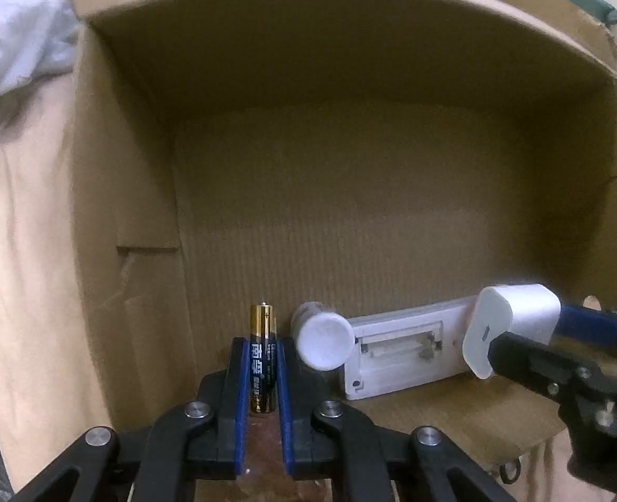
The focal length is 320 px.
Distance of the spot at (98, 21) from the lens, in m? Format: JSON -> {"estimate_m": 0.071}
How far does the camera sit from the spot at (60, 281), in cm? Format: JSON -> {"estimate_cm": 18.1}
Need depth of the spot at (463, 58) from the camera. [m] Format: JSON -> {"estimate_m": 0.129}
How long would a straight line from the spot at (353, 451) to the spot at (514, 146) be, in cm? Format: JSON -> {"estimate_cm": 23.8}
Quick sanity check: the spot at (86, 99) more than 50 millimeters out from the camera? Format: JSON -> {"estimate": true}
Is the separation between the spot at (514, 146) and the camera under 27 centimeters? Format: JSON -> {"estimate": true}
